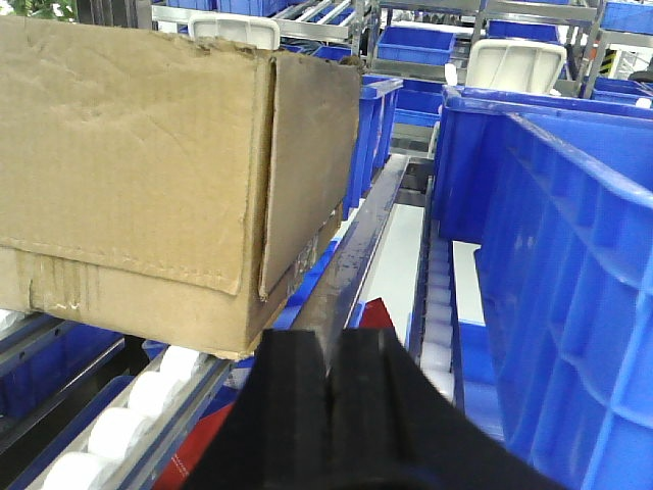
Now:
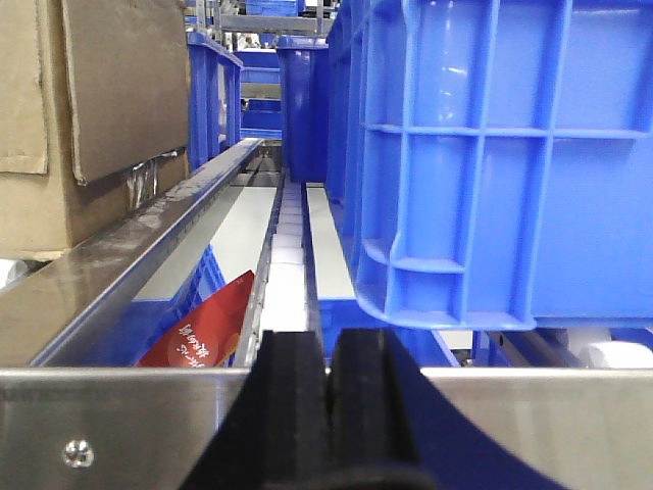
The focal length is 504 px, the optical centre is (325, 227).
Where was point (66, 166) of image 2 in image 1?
[253, 284]
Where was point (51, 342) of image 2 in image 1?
out of view
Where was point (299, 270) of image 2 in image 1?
hidden
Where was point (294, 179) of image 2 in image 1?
[442, 235]
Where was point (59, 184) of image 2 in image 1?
[245, 299]
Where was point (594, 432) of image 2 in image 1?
out of view
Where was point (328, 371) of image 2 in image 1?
on the gripper
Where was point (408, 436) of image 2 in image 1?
on the gripper
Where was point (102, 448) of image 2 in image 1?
out of view
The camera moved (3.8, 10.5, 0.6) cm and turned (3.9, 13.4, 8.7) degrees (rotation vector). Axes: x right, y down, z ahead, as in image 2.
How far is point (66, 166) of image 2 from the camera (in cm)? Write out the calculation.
Match in image 1: (253, 284)
Lens distortion: small
Corrected for the turn = (253, 284) rotated by (-3.9, -13.4, -8.7) degrees = (138, 344)
Disparity in y = 344 - 166 = 178 px
Pixels from centre = 344 - 227 = 117 px
Depth = (focal length * move down - pixels from centre * move ahead) / disparity = (504 * 10.5 - 117 * 0.6) / 178 = (5292 - 70.2) / 178 = 5221.8 / 178 = 29.3 cm
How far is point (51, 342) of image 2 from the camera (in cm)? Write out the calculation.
Match in image 1: out of view, so can't triangulate
Depth by eye ~ 18.8 cm
